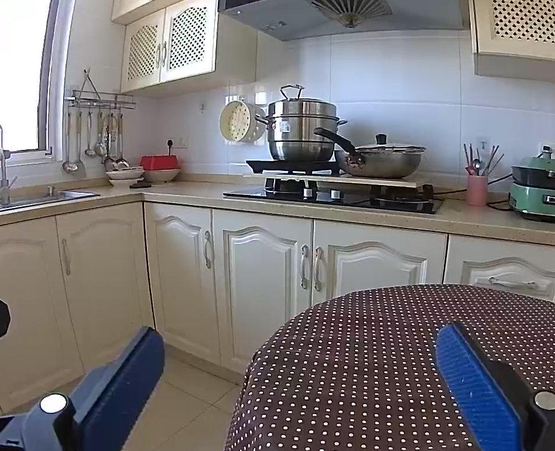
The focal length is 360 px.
**Question:** I'm wondering how far the round desk at (392, 335) is from the spot at (187, 60). Use meters. Format: JSON
**Answer:** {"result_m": 1.61}

**Question:** What's the camera depth reading for the spot at (279, 33) in meters? Format: JSON
**Answer:** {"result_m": 1.55}

**Question:** is the camera less than 0.91 metres away from the spot at (167, 71)
Format: JSON
**Answer:** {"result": false}

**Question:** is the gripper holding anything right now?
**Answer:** No, the fingers are open with nothing between them.

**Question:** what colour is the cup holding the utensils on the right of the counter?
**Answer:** pink

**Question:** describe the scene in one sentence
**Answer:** A kitchen with cream cabinets, a steamer pot and a lidded pan at the stove, hanging utensils by the window, and a table with a polka-dot cloth in front, with two blue gripper fingers at the edges.

**Question:** I need to know which of the round desk at (392, 335) and the spot at (22, 217) is farther from the camera. Format: JSON
**Answer:** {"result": "spot at (22, 217)"}

